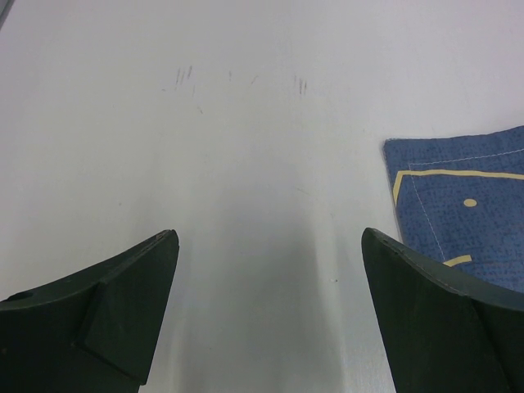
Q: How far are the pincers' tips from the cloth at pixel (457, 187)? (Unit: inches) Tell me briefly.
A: My estimate: 5.3 inches.
